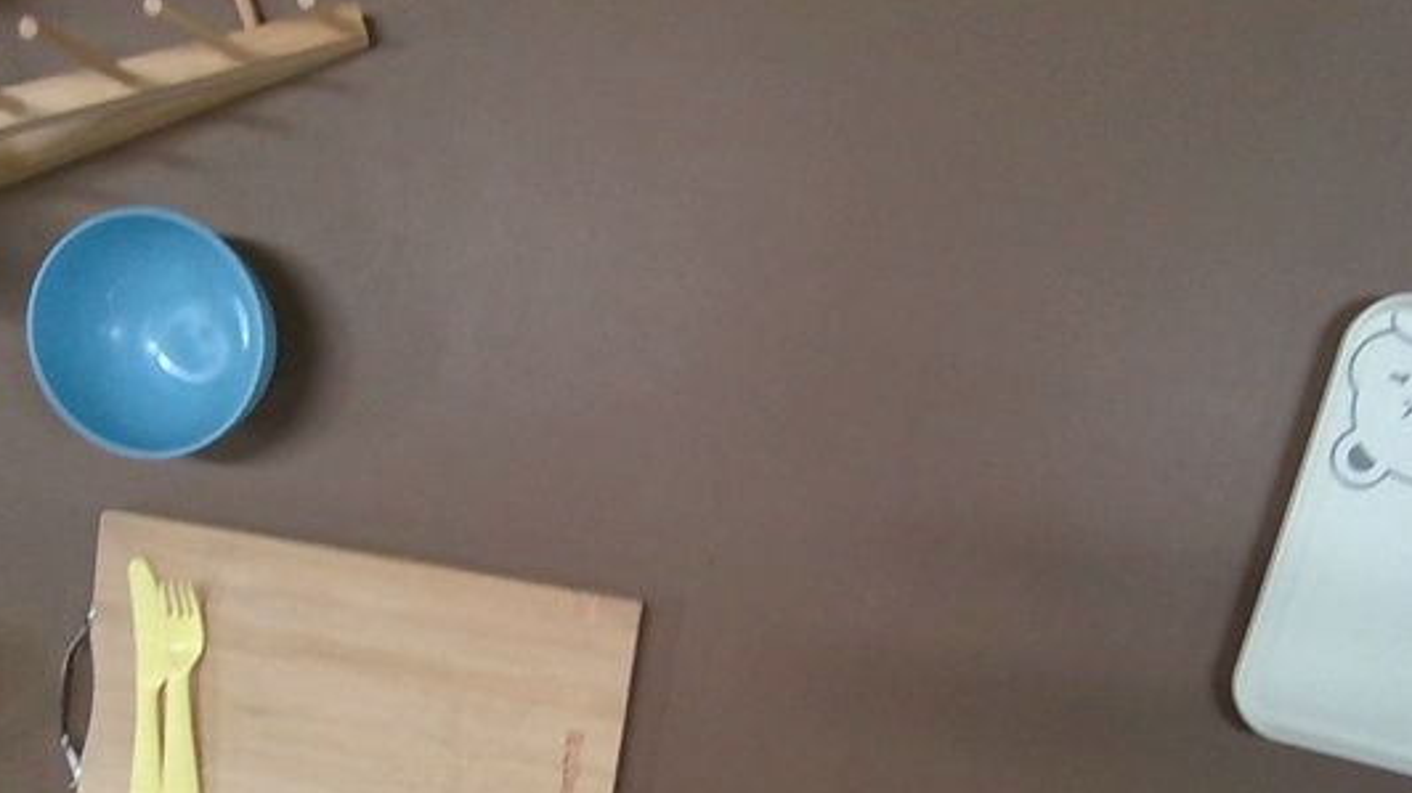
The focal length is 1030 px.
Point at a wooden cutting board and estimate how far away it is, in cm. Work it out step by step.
Pixel: (431, 712)
Edges: (94, 699), (611, 789)
Apparent span = √((611 - 94)² + (789 - 699)²) = 525 px
Real span ≈ 32.2 cm
Distance from the camera = focal length × real span / apparent span = 1030 × 32.2 / 525 = 63.2 cm
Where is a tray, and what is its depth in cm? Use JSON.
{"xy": [1408, 645], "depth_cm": 59.8}
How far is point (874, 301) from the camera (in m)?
0.591
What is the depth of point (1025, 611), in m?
0.608
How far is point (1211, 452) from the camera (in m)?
0.594
